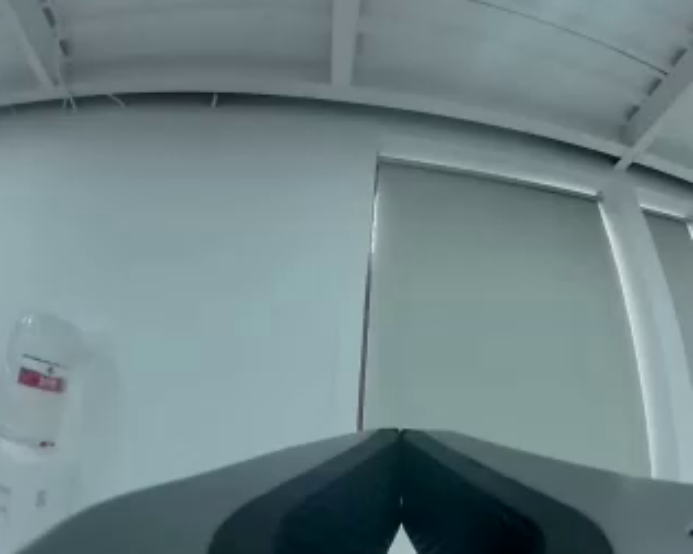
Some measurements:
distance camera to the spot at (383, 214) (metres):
1.71
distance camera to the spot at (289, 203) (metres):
1.53
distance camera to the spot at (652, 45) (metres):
1.12
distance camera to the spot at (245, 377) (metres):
1.21
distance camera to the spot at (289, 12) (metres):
1.42
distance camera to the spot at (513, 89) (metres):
1.61
